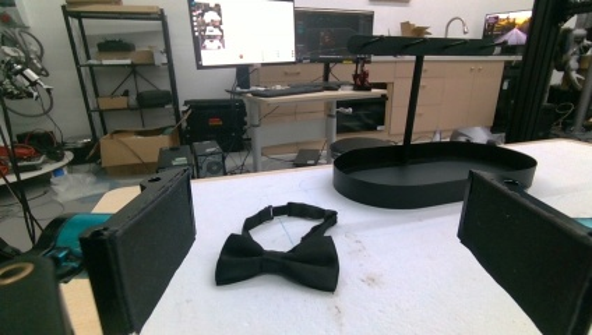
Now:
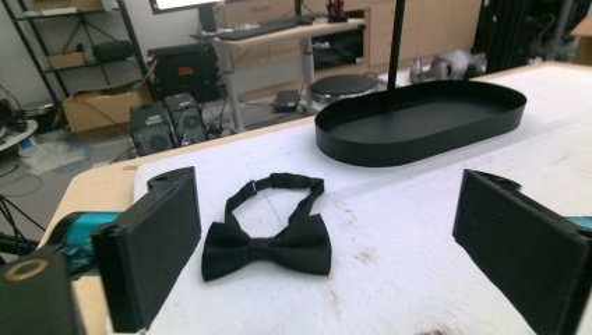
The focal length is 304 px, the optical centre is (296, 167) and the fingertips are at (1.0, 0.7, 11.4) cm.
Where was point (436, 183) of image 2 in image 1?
[445, 226]
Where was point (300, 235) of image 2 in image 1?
[311, 252]
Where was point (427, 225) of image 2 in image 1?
[434, 260]
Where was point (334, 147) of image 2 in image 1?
[349, 187]
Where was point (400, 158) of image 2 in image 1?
[412, 202]
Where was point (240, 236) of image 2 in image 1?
[254, 247]
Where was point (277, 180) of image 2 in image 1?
[293, 209]
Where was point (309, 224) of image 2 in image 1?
[320, 244]
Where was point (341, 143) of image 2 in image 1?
[357, 183]
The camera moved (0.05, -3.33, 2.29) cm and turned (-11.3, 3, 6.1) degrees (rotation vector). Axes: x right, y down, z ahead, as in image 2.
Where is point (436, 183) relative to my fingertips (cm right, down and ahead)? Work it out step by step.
In image 1: (445, 226)
Lens distortion: small
With the camera's turn undone = (445, 226) rotated by (11.3, -3, -6.1) degrees = (426, 150)
Parallax in y = 150 - 183 = -33 px
Pixels from centre = 150 - 167 = -17 px
Depth = (focal length × move down - pixels from centre × move ahead) / parallax = (304 × (-3.33) - (-17) × 2.29) / (-33) = (-1012.32 - (-38.93)) / (-33) = -973.39 / (-33) = 29.5 cm
Right of the camera = (x - centre x) × depth / focal length = (436 - 296) × 29.5 / 304 = 13.6 cm
Down from the camera = (y - centre y) × depth / focal length = (183 - 167) × 29.5 / 304 = 1.6 cm
Offset = (right, down, depth) - fingertips = (13.6, 1.6, 29.5) - (1.0, 0.7, 11.4) = (12.6, 0.9, 18.1) cm
Would the fingertips close on that exact spot? no
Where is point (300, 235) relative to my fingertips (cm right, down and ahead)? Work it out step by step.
In image 1: (311, 252)
Lens distortion: small
With the camera's turn undone = (311, 252) rotated by (11.3, -3, -6.1) degrees = (300, 189)
Parallax in y = 189 - 235 = -46 px
Pixels from centre = 189 - 167 = 22 px
Depth = (focal length × move down - pixels from centre × move ahead) / parallax = (304 × (-3.33) - 22 × 2.29) / (-46) = (-1012.32 - 50.38) / (-46) = -1062.7 / (-46) = 23.1 cm
Right of the camera = (x - centre x) × depth / focal length = (300 - 296) × 23.1 / 304 = 0.3 cm
Down from the camera = (y - centre y) × depth / focal length = (235 - 167) × 23.1 / 304 = 5.2 cm
Offset = (right, down, depth) - fingertips = (0.3, 5.2, 23.1) - (1.0, 0.7, 11.4) = (-0.7, 4.5, 11.7) cm
Would the fingertips close on that exact spot? no
